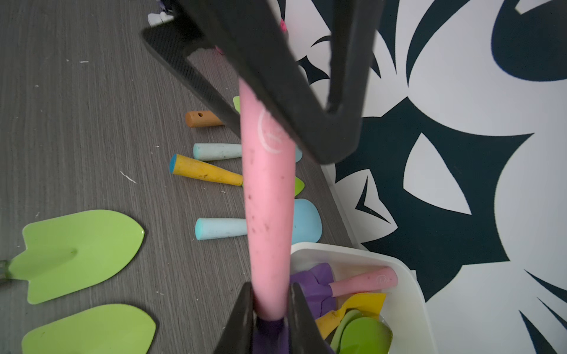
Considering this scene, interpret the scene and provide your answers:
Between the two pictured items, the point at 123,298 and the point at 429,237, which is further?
the point at 429,237

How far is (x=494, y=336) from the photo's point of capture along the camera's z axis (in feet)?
0.817

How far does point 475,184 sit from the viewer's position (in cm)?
24.8

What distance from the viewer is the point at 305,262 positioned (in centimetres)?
28.1

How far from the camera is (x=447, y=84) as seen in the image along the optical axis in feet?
0.844

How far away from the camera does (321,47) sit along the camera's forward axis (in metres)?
0.418

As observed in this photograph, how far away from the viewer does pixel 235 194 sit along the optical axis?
1.008ft

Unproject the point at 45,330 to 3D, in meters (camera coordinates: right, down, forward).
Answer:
(-0.205, 0.129, 0.178)

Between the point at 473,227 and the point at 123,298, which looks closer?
the point at 123,298

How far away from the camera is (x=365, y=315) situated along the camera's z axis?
29.9 centimetres

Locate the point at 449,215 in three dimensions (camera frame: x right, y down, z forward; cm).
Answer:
(24.3, 4.8, 27.3)

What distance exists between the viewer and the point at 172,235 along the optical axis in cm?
25.1

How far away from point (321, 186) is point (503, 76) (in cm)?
26.2

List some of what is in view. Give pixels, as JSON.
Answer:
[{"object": "pink-handled purple plastic shovel", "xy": [267, 199]}]

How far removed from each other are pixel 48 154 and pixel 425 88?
489 mm

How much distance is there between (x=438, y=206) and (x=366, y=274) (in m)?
0.136

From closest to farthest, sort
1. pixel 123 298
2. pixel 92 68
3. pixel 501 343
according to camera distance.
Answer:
1. pixel 123 298
2. pixel 501 343
3. pixel 92 68

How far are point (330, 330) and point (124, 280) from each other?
0.248 m
